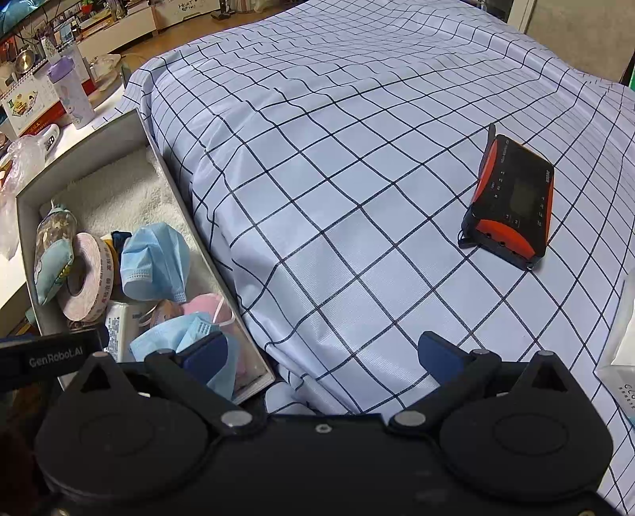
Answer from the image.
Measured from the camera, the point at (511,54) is 14.3in away.
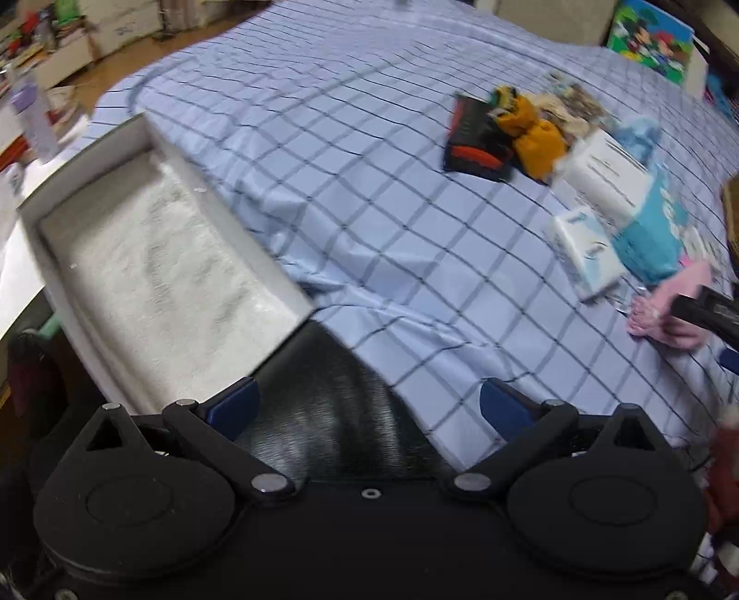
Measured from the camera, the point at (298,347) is 10.2in away.
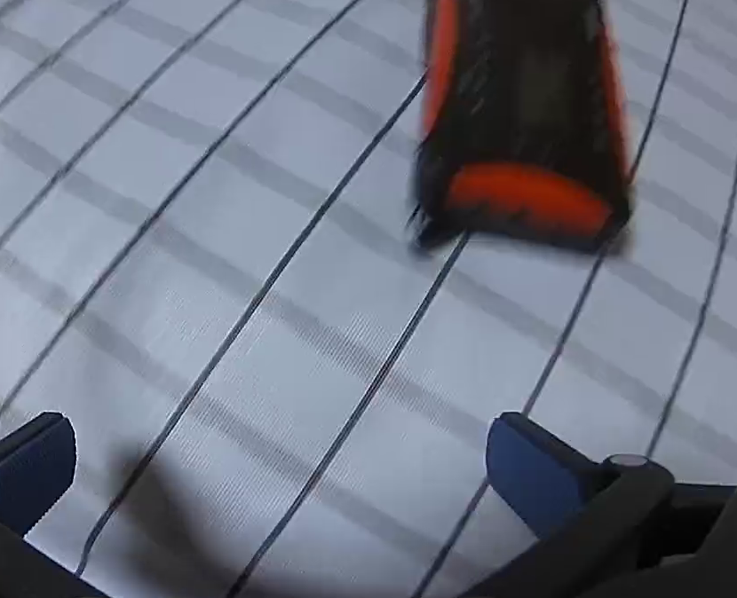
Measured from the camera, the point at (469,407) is 7.0in away.
